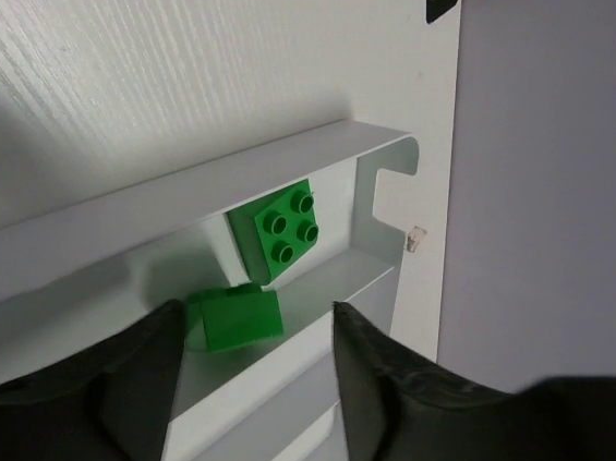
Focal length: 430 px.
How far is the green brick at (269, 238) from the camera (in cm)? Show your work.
Actual span ≈ 3.7 cm
Edges: (238, 251), (315, 220)
Span in the image = √((315 − 238)² + (251 − 220)²) = 83 px
Depth = focal length × actual span / span in the image = 430 × 3.7 / 83 = 19.2 cm
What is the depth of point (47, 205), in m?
0.128
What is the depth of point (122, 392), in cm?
9.0
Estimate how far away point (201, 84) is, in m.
0.149
